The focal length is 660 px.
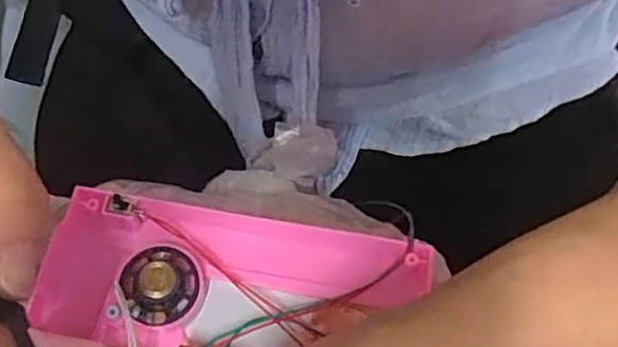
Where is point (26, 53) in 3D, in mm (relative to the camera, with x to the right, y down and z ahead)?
(-185, -78, 414)

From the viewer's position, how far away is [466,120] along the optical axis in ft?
1.248

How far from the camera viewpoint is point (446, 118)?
0.375 meters

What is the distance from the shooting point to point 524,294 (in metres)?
0.164

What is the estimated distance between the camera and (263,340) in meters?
0.226

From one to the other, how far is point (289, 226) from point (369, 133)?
138 millimetres

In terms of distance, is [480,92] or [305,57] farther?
[480,92]

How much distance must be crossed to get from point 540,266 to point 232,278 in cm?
11.0

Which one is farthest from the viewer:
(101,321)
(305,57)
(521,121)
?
(521,121)

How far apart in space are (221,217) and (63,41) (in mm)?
242

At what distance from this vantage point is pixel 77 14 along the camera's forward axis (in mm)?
421

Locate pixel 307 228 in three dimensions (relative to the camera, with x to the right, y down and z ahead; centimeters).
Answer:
(-0.1, 2.0, 24.4)

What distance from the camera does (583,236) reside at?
0.175m

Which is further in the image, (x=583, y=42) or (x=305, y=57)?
(x=583, y=42)

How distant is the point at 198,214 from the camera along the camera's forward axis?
240 millimetres

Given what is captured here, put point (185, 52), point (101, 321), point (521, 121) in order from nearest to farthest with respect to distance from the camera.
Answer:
point (101, 321) → point (185, 52) → point (521, 121)

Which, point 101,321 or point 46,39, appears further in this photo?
point 46,39

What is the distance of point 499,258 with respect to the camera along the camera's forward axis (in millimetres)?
178

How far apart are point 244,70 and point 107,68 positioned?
0.567 feet

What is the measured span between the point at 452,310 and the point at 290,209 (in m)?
0.100

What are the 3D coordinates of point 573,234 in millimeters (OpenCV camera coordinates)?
(68, 16, 176)

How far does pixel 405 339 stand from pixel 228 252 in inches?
3.86

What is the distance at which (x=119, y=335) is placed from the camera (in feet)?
0.742
